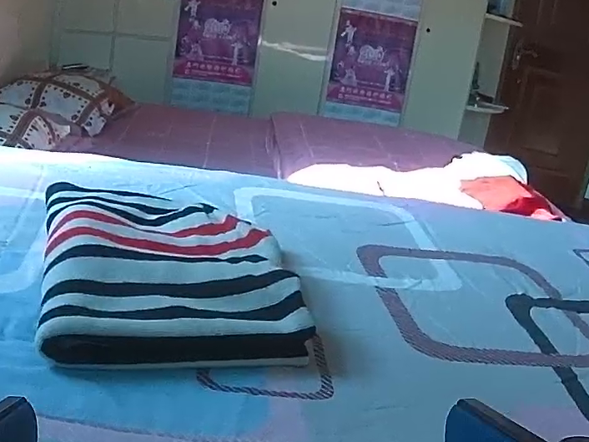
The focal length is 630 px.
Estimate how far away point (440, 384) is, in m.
0.52
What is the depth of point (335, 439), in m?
0.44
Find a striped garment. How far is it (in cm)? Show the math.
Location: (173, 282)
Opposite edges: (43, 272), (301, 291)
Apparent size = sqrt((301 - 43)**2 + (291 - 272)**2) = 259 px
Physical size ~ 22.1 cm
Distance = focal length * physical size / apparent size = 630 * 22.1 / 259 = 53.8 cm
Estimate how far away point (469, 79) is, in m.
2.94
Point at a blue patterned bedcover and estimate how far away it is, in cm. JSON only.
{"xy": [411, 429], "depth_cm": 45.7}
